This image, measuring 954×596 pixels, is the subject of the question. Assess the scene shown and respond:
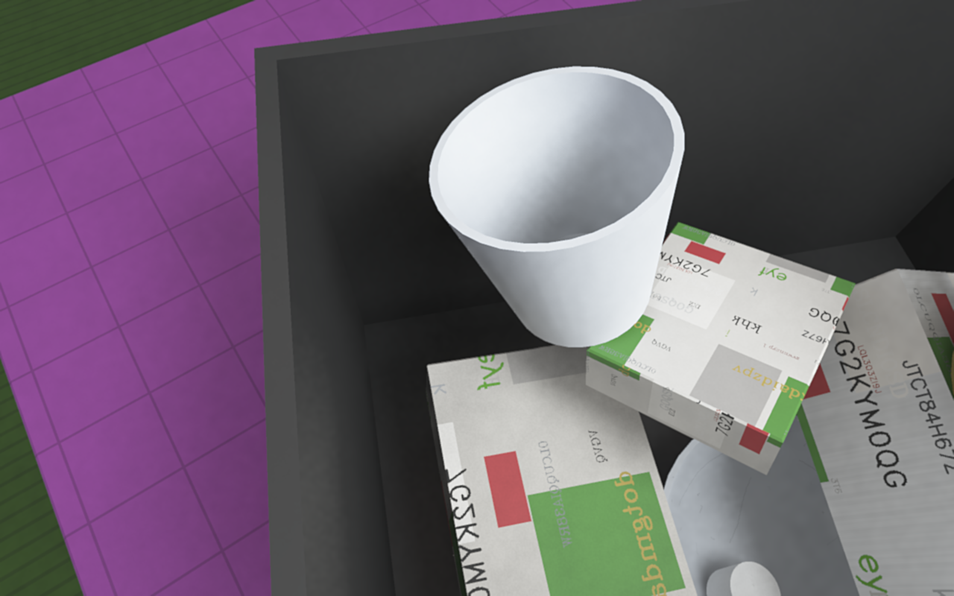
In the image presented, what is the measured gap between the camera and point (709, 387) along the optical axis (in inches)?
9.52

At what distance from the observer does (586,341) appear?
256mm

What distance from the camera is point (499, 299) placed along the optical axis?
0.435 m

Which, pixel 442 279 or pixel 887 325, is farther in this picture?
pixel 442 279

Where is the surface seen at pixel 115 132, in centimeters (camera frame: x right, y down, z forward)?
(-29.0, -13.3, 51.8)

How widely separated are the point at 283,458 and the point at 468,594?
0.477 ft

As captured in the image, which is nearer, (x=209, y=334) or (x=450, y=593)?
(x=450, y=593)

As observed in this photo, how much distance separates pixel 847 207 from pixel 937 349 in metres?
0.186

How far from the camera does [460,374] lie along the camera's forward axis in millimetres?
321

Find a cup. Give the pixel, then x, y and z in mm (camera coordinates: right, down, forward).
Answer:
[564,188], at (37, -46, 271)

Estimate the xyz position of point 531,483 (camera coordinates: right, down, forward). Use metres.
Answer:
(0.025, 0.086, 0.299)

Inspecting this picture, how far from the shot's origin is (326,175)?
299 millimetres

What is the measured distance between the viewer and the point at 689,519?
0.359 metres

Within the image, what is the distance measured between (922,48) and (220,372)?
42.4 cm

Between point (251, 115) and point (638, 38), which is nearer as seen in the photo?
point (638, 38)

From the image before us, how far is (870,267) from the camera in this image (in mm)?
453

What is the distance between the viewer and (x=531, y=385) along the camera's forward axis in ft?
1.055

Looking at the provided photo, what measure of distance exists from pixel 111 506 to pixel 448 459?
0.217 m
